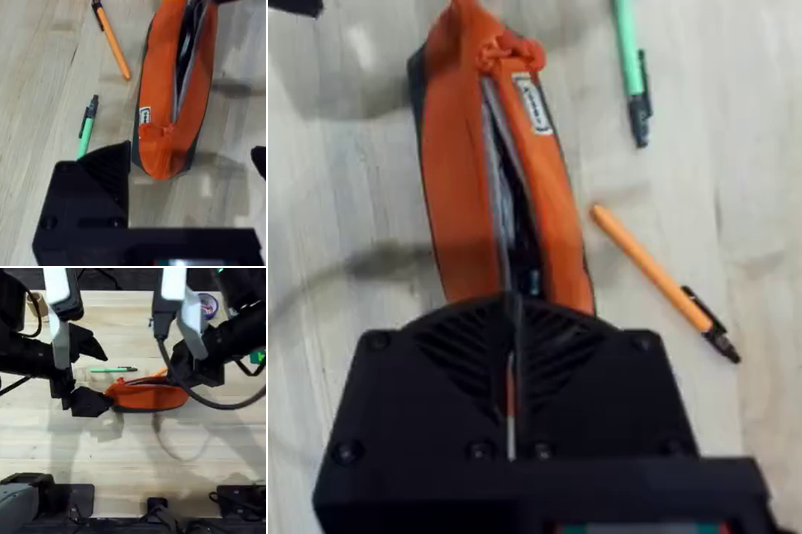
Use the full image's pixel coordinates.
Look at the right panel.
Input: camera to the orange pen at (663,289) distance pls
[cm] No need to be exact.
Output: 37
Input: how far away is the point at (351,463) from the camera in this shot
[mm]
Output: 126
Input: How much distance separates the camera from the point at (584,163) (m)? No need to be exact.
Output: 0.36
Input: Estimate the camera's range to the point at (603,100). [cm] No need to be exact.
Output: 36
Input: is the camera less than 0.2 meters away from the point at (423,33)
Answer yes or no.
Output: No
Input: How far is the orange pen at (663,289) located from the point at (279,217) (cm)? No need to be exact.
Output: 25
